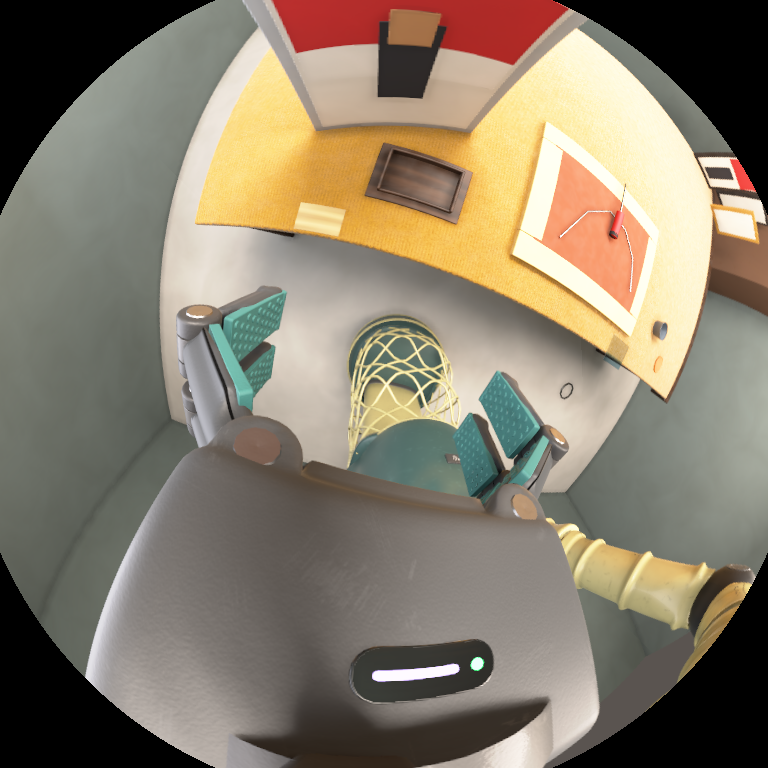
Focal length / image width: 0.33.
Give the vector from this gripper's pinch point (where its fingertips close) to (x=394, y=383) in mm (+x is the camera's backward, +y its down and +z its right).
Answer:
(-1244, 3, 58)

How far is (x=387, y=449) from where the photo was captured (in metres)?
0.575

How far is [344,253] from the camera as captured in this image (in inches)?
49.63

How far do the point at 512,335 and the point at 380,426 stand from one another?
3.638ft

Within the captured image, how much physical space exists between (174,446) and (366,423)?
1.733 metres

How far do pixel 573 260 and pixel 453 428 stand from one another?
67.4cm

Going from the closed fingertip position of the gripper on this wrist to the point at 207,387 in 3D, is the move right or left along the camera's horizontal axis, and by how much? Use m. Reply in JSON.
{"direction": "left", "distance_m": 0.039}

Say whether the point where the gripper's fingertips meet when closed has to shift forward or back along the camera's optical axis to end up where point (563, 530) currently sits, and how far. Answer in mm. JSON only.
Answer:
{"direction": "forward", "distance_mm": 226}

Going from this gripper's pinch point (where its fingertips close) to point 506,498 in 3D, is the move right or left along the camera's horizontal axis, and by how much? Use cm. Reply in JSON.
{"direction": "right", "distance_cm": 2.9}

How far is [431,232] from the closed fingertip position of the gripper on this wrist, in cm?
62.6

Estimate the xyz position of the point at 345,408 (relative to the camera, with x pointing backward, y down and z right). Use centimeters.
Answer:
(-171.0, 16.8, -26.3)

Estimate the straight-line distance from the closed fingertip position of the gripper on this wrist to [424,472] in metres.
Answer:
0.388

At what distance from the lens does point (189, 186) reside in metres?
0.934

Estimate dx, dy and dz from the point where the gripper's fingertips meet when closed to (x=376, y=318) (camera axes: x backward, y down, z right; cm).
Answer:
(-127.4, -36.6, -4.1)

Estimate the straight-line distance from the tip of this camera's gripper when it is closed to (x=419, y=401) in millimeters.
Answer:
1336

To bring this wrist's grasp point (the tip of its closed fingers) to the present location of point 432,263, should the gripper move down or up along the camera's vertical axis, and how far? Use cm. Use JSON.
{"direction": "up", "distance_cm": 32.4}

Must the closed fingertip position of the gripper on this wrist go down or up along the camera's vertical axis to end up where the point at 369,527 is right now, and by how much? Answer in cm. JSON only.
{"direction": "down", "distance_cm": 2.6}

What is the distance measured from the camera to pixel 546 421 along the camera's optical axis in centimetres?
184.3

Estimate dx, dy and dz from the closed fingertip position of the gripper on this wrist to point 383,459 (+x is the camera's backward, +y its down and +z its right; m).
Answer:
(-0.423, 0.176, 0.000)

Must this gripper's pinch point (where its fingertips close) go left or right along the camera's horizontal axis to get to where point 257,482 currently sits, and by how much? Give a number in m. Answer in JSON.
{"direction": "left", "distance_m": 0.016}
